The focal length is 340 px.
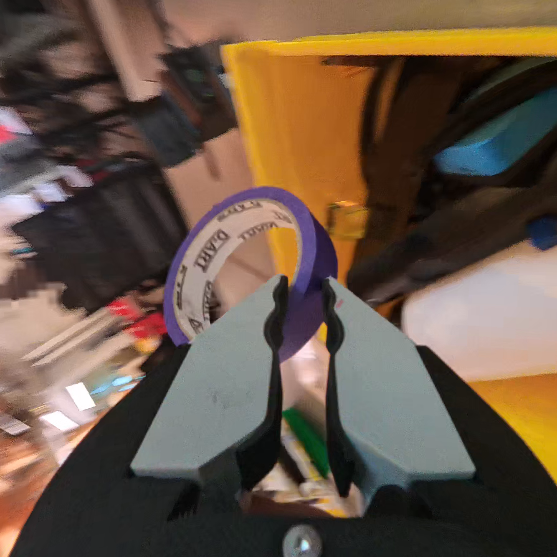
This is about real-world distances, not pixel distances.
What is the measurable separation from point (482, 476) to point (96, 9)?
2.076 ft

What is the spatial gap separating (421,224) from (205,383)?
149 millimetres

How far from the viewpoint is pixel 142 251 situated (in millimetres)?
1703

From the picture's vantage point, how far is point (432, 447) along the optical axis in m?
0.062

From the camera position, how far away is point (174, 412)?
0.244 ft

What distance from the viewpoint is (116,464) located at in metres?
0.064

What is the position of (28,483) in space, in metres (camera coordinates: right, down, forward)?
(-3.655, 3.057, 4.986)

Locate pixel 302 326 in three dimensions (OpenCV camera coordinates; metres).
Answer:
(0.011, 0.022, 0.143)

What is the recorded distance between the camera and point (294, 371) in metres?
0.715

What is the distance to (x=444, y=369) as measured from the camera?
0.266ft

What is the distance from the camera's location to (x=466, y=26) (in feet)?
0.620

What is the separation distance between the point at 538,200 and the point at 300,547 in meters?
0.162

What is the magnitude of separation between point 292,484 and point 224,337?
803 mm

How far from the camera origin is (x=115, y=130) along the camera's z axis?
69.30 inches

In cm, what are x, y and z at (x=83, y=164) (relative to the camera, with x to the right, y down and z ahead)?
(-86.6, -49.4, 166.5)

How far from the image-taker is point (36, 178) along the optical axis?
1.575m

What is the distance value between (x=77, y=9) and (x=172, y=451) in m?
2.272
